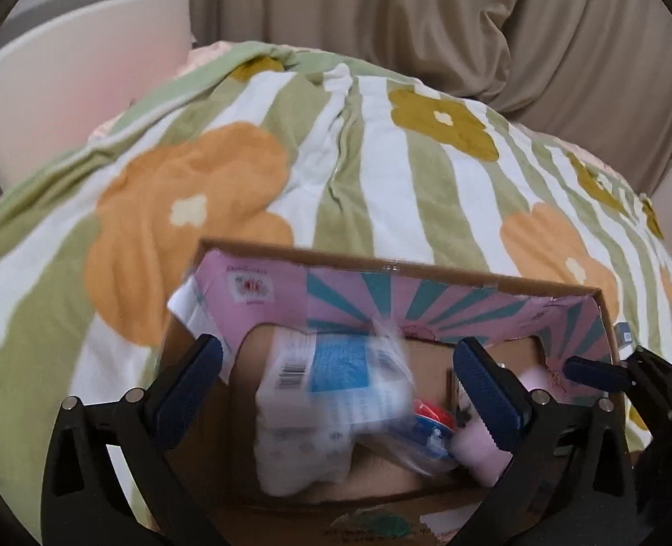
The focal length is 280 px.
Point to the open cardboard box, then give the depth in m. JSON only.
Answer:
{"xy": [473, 277], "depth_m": 0.149}

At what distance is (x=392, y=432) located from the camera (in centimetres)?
15.4

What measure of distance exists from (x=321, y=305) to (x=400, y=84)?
640 mm

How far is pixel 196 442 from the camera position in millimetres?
121

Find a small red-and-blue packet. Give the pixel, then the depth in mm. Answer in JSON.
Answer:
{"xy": [432, 427], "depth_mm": 154}

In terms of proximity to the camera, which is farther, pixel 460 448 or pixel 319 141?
pixel 319 141

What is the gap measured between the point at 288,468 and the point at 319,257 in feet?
0.433

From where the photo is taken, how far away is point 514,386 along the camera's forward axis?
0.072 metres

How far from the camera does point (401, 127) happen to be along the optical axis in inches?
17.28

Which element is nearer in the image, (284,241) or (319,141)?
(284,241)

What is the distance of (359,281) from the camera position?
155 millimetres

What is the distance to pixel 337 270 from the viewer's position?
148 mm

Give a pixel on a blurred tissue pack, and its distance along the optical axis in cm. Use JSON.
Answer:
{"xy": [334, 389], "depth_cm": 15.6}

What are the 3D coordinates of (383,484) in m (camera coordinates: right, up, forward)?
(0.035, -0.162, 0.161)

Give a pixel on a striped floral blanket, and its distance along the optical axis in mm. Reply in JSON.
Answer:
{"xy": [383, 174], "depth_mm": 350}

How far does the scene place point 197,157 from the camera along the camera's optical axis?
0.883 feet

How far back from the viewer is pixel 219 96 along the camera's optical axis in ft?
1.013

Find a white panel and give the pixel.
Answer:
(84, 85)

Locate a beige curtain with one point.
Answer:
(495, 40)

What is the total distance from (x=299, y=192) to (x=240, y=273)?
0.626 ft

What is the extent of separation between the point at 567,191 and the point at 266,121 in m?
0.646

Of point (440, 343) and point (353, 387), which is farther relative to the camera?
point (440, 343)

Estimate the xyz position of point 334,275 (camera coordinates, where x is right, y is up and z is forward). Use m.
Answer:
(-0.001, -0.001, 0.152)
